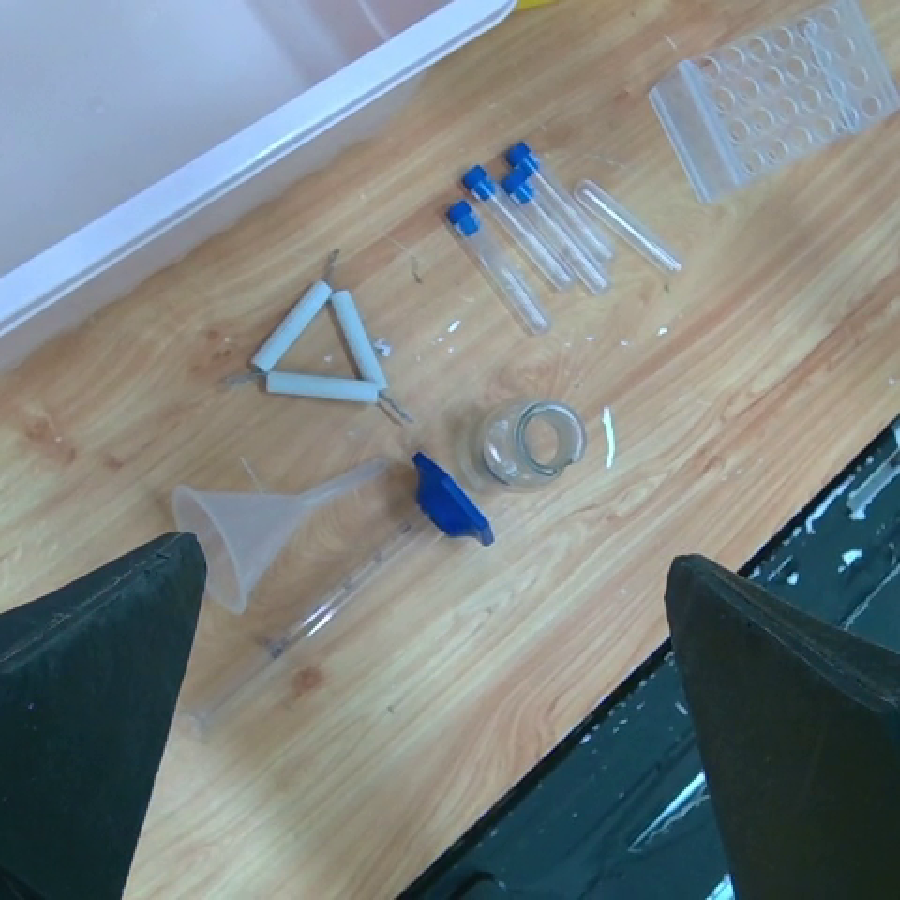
Query: Am I, at my fingertips, closer than 600 millimetres to the blue-capped vials at 535,216? Yes or no?
Result: yes
Query: Looking down the gripper's axis, how far ahead of the tips is the pale triangle at 319,349? [mm] Number only.
Result: 226
Query: Looking at the gripper, is the pale triangle at 319,349 off to its left or its right?
Result: left
